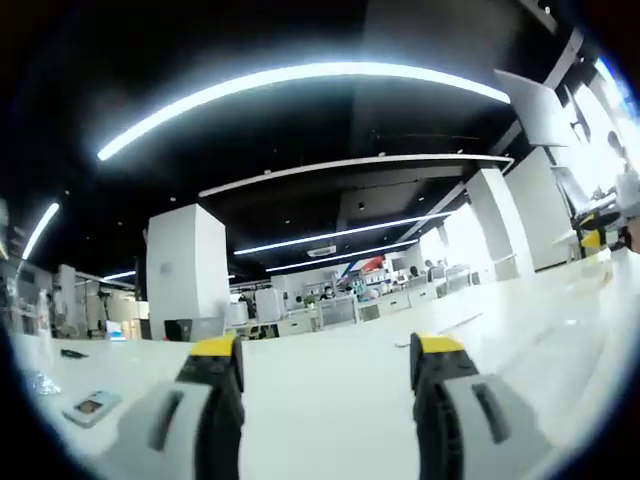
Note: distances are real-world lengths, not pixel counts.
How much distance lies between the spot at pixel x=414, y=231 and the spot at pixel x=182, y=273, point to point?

5.3 m

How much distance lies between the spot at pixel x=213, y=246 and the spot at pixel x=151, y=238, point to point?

1.1 m

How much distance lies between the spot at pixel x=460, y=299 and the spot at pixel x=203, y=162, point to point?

3.0 m

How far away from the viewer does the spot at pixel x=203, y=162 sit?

2.4 m

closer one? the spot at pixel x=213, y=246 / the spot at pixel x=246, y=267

The spot at pixel x=213, y=246

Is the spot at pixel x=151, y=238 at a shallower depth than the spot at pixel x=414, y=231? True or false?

True

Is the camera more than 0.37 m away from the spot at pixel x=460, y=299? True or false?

True

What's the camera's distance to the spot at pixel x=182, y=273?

2.4 m

